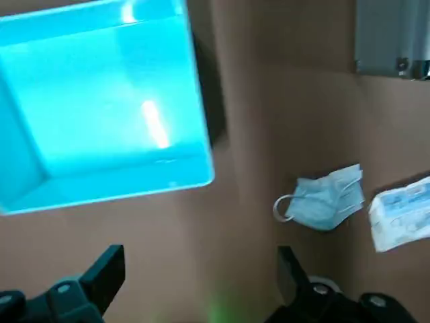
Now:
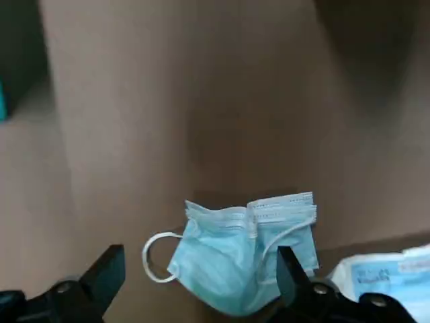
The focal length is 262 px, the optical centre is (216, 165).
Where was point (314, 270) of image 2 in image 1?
[361, 203]
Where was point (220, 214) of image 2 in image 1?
[317, 181]
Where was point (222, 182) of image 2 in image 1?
[314, 165]
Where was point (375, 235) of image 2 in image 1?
[392, 180]
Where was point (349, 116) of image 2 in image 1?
[375, 125]
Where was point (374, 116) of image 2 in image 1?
[387, 123]
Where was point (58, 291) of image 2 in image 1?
on the gripper
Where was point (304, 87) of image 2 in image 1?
[352, 115]
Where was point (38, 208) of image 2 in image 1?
[221, 193]
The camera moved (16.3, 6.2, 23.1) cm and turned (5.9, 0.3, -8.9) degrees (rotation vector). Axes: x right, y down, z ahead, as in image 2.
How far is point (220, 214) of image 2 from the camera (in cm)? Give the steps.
Match in image 1: (317, 181)
Lens distortion: small
With the camera's turn undone = (317, 181) rotated by (-5.9, -0.3, 8.9) degrees = (311, 224)
Disparity in x = 311 - 220 = 91 px
Pixels from centre = 311 - 216 = 95 px
Depth = (focal length · move right - pixels from centre · move ahead) / disparity = (262 · 16.3 - 95 · 23.1) / 91 = (4270.6 - 2194.5) / 91 = 2076.1 / 91 = 22.8 cm
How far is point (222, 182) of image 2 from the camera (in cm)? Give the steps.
Match in image 1: (314, 165)
Lens distortion: small
With the camera's turn undone = (314, 165) rotated by (-5.9, -0.3, 8.9) degrees = (310, 207)
Disparity in x = 310 - 222 = 88 px
Pixels from centre = 310 - 216 = 94 px
Depth = (focal length · move right - pixels from centre · move ahead) / disparity = (262 · 16.3 - 94 · 23.1) / 88 = (4270.6 - 2171.4) / 88 = 2099.2 / 88 = 23.9 cm
